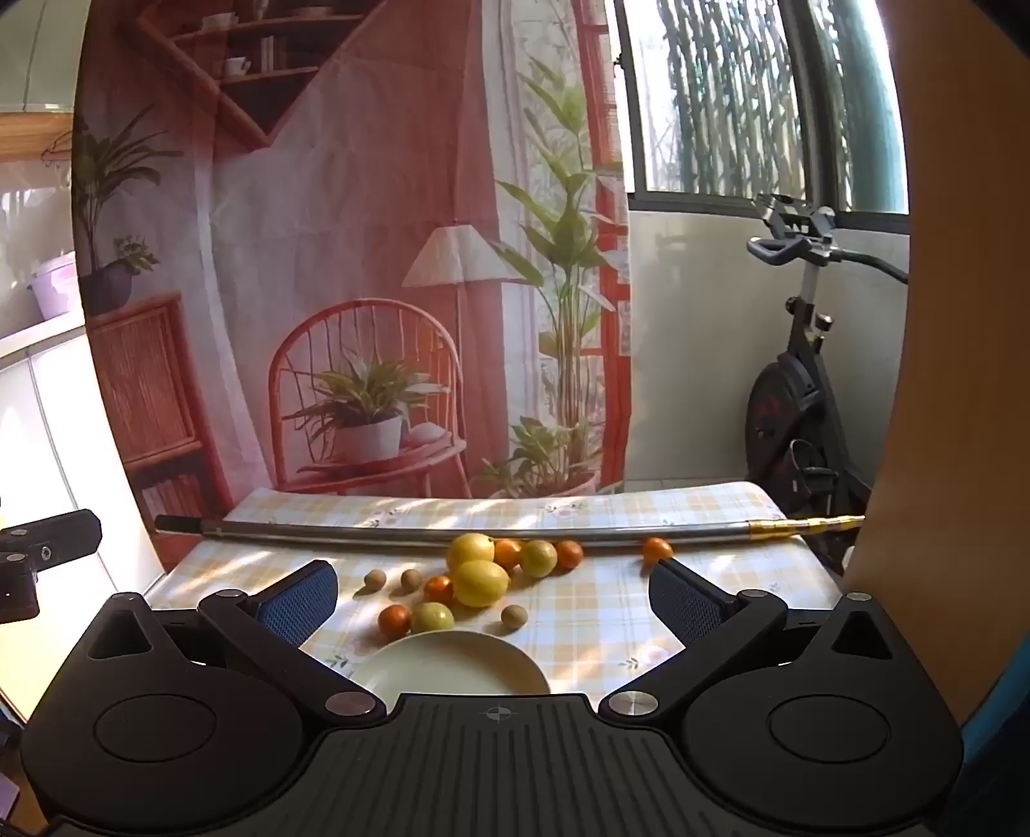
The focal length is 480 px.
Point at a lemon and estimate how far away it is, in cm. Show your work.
Location: (481, 583)
Edge pixels: (454, 588), (508, 578)
Size in pixels = sqrt((508 - 454)^2 + (588 - 578)^2) = 55 px
Physical size ≈ 6.2 cm
Depth = focal length * physical size / size in pixels = 480 * 6.2 / 55 = 54.1 cm
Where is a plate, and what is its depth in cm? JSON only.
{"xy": [434, 660], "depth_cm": 45.7}
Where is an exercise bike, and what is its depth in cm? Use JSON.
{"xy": [795, 445], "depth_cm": 89.4}
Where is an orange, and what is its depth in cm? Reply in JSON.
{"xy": [652, 545], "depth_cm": 57.1}
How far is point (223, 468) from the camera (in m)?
0.837
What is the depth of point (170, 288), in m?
0.678
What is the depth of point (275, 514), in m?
0.762
